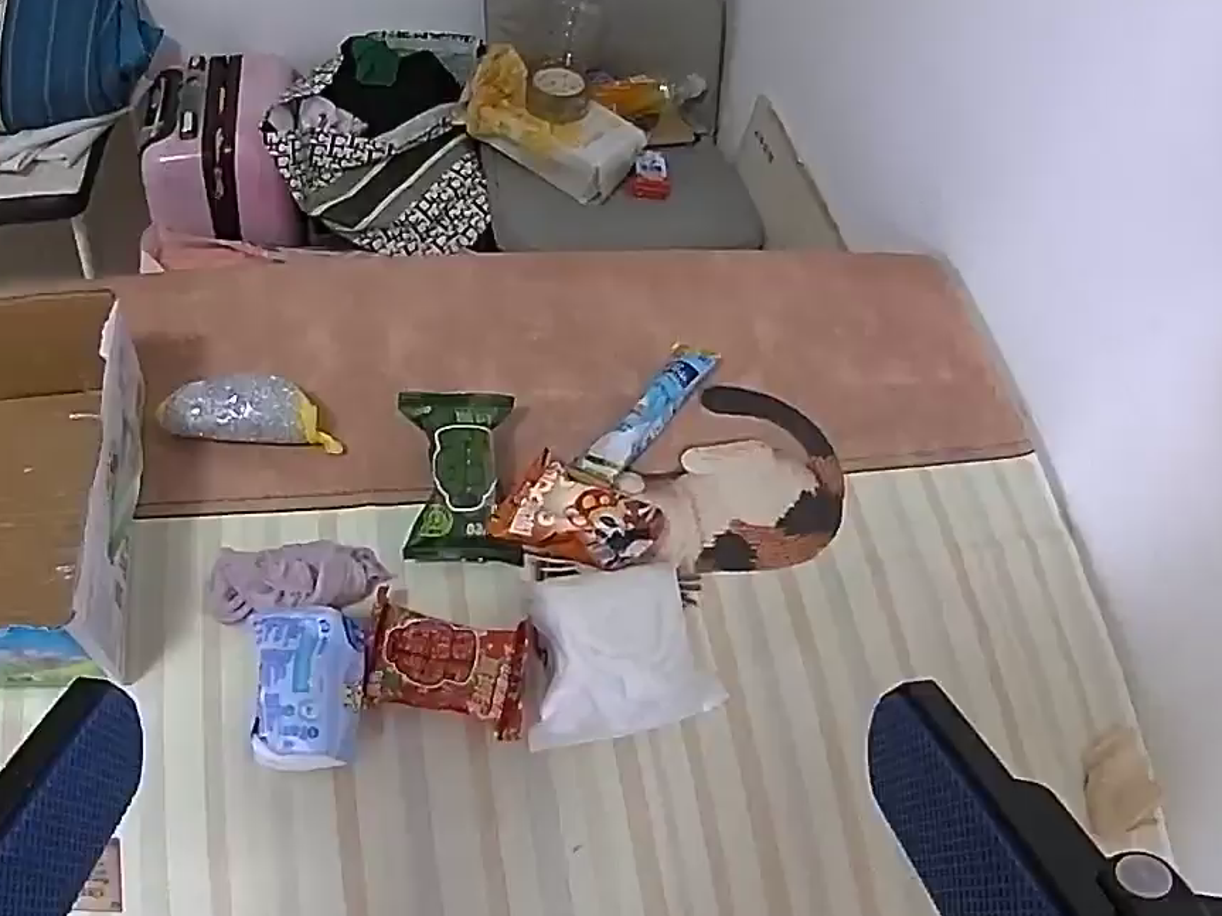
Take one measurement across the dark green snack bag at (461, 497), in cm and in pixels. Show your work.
Actual span ≈ 12.4 cm
Endpoints: (458, 394), (463, 559)
Apparent span = √((463 − 458)² + (559 − 394)²) = 165 px
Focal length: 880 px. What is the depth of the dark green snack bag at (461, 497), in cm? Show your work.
Depth = focal length × actual span / apparent span = 880 × 12.4 / 165 = 66.1 cm
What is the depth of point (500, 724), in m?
0.55
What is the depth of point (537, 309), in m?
0.77
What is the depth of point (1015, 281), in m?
0.75
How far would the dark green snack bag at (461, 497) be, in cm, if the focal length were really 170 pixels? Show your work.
Depth = focal length × actual span / apparent span = 170 × 12.4 / 165 = 12.8 cm
